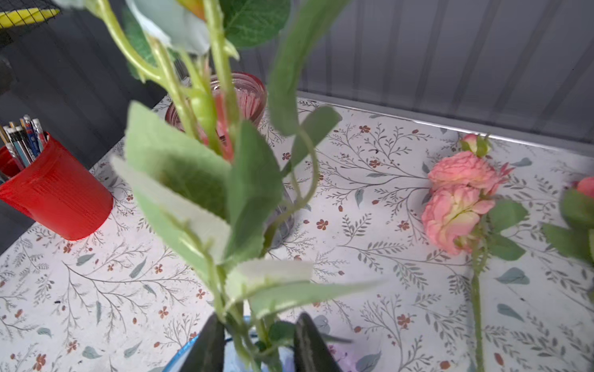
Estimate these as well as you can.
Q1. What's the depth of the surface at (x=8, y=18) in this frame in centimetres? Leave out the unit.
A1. 29.0

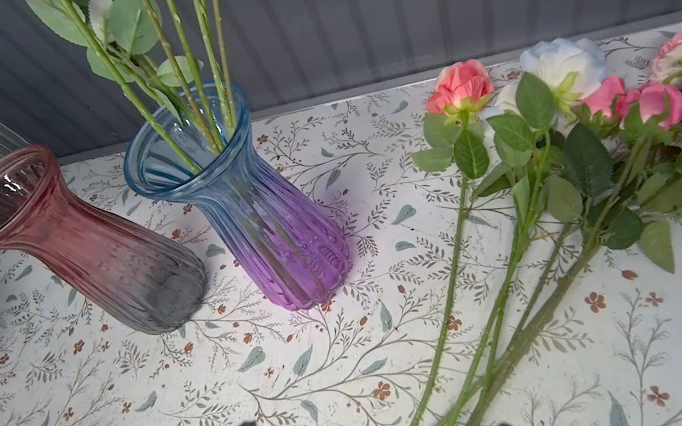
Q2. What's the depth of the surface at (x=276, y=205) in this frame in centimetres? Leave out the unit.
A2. 33.4

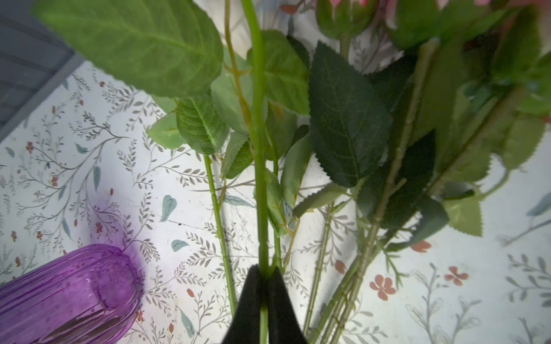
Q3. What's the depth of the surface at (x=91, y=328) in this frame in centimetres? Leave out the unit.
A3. 18.0

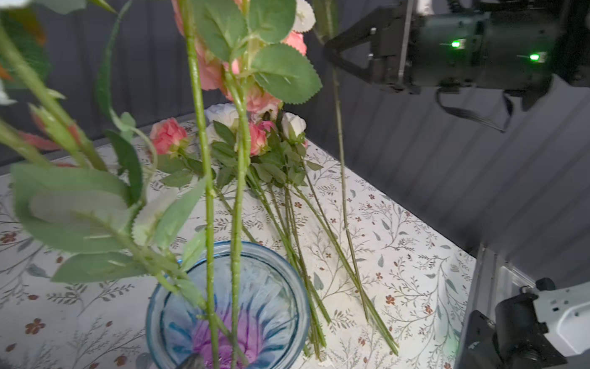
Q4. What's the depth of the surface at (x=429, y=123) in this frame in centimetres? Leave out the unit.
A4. 62.5

